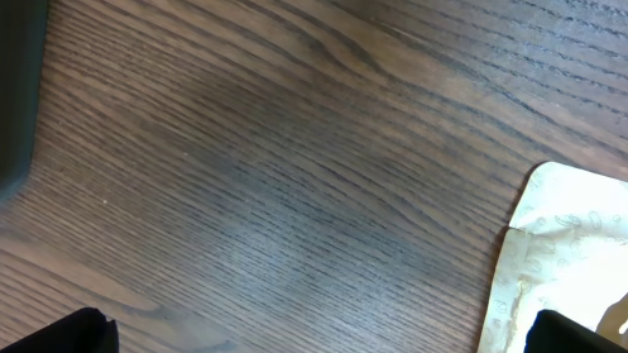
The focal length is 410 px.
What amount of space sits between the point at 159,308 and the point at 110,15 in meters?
0.139

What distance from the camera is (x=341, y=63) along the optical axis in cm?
15.2

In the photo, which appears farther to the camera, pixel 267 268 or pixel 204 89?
pixel 267 268

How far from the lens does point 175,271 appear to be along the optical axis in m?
0.198

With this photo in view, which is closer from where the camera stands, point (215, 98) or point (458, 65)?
point (458, 65)

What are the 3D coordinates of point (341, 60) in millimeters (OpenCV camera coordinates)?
(10, -43, 152)

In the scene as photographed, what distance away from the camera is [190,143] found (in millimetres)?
175

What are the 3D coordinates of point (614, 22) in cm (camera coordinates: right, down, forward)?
(9.6, -4.9, 13.3)

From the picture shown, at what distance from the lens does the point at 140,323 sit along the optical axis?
0.702ft

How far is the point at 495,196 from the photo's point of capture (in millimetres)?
157

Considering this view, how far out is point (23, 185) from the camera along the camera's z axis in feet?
0.653

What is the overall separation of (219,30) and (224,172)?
0.057 meters

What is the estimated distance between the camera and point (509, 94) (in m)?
0.145

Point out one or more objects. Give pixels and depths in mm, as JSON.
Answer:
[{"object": "beige packet", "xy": [559, 251], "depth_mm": 153}]

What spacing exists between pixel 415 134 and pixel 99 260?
0.545 feet

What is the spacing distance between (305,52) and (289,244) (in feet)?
0.267

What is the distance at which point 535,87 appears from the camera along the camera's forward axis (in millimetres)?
143

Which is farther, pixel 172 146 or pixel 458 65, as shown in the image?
pixel 172 146
